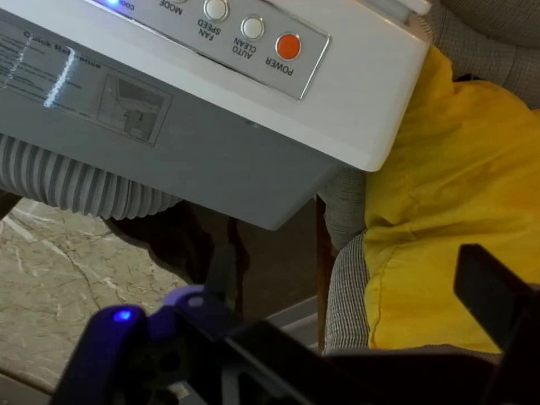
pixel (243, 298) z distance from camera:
61.4 inches
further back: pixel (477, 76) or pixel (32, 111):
pixel (477, 76)
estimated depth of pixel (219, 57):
10.8 inches
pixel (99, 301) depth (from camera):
30.2 inches
